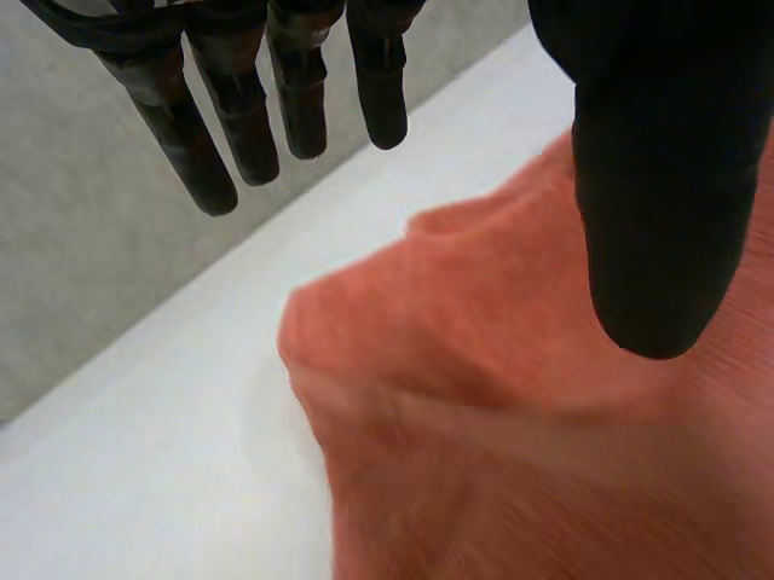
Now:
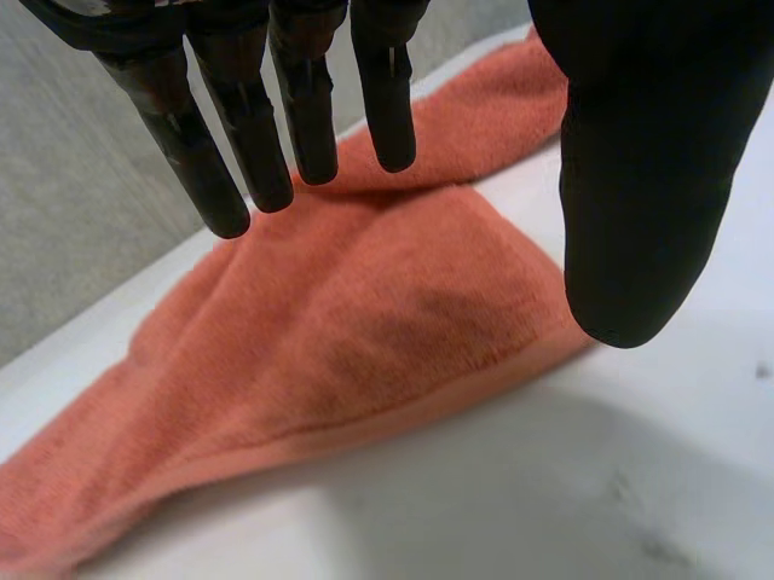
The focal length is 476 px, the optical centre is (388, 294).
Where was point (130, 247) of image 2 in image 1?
[242, 212]
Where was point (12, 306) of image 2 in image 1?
[155, 263]
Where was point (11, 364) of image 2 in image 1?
[156, 310]
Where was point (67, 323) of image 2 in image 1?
[196, 277]
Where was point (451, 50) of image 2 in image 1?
[521, 19]
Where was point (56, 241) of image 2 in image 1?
[186, 208]
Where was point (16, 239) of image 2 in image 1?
[157, 208]
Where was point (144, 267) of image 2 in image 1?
[254, 230]
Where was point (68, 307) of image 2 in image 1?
[195, 264]
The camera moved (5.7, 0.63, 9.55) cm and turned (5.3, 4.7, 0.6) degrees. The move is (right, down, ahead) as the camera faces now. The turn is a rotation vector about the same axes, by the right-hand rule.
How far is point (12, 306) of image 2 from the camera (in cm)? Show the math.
Match in image 1: (155, 263)
Lens distortion: small
Without the rotation = (155, 263) rotated by (-5.3, -4.7, -0.6) degrees = (105, 309)
Shift in x = 105 - 12 = 93 px
Pixels from centre = 105 - 388 = -283 px
Depth = (focal length · move right - pixels from centre · move ahead) / shift = (476 · 5.7 - (-283) · 9.55) / 93 = (2713.2 - (-2702.65)) / 93 = 5415.85 / 93 = 58.2 cm
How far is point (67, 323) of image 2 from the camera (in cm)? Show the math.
Match in image 1: (196, 277)
Lens distortion: small
Without the rotation = (196, 277) rotated by (-5.3, -4.7, -0.6) degrees = (149, 324)
Shift in x = 149 - 67 = 82 px
Pixels from centre = 149 - 388 = -239 px
Depth = (focal length · move right - pixels from centre · move ahead) / shift = (476 · 5.7 - (-239) · 9.55) / 82 = (2713.2 - (-2282.45)) / 82 = 4995.65 / 82 = 60.9 cm
